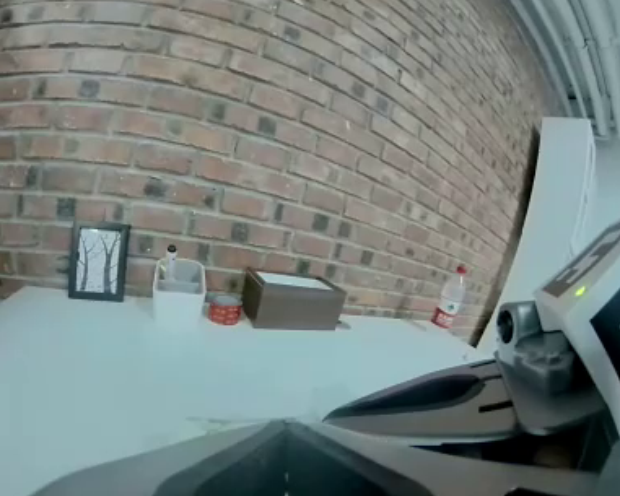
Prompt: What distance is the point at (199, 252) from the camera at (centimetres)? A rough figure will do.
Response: I'd say 49 centimetres.

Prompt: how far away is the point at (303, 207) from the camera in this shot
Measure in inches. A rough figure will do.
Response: Approximately 23 inches.

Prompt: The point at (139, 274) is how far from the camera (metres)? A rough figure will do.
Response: The point at (139, 274) sits about 0.44 metres away.

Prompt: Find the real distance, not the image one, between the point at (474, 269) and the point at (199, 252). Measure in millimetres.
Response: roughly 1106 millimetres

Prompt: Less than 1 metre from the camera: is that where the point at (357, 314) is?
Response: Yes.

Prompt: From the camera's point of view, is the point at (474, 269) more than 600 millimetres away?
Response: Yes.

